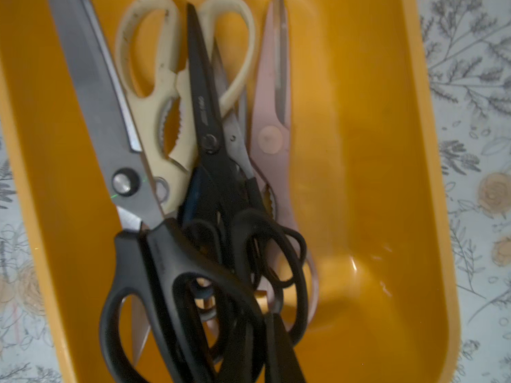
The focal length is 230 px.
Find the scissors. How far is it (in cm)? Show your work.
Pixel: (272, 106)
Edges: (252, 113), (290, 111)
Span in the image = √((290 − 252)² + (113 − 111)²) = 38 px
Real span ≈ 2.4 cm
Distance = focal length × real span / span in the image = 230 × 2.4 / 38 = 14.5 cm
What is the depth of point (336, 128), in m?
0.147
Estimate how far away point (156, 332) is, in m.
0.084
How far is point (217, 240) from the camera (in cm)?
11.3
